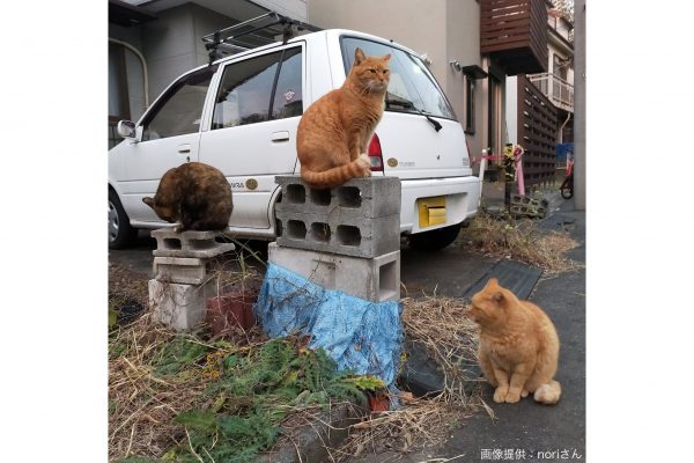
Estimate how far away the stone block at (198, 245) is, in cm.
173.1
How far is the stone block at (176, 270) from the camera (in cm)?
171.6
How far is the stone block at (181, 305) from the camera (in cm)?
170.5
